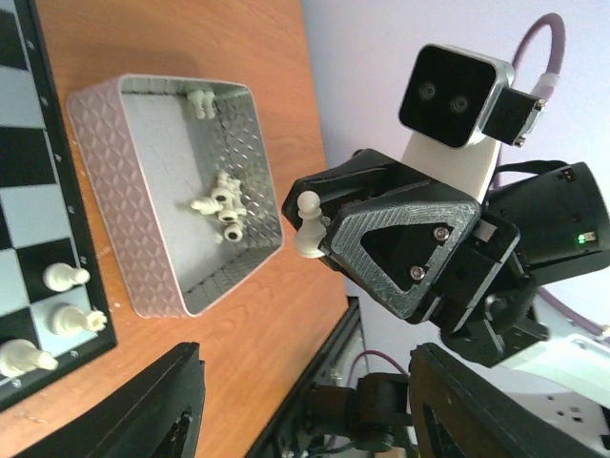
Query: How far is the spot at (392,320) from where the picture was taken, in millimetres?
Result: 784 mm
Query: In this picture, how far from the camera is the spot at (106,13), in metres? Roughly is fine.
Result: 0.28 m
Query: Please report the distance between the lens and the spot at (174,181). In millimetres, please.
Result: 330 mm
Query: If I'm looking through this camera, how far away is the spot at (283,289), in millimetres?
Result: 504 mm
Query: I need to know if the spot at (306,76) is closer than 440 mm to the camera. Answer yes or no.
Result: no
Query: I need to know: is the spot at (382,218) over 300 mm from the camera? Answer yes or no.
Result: no
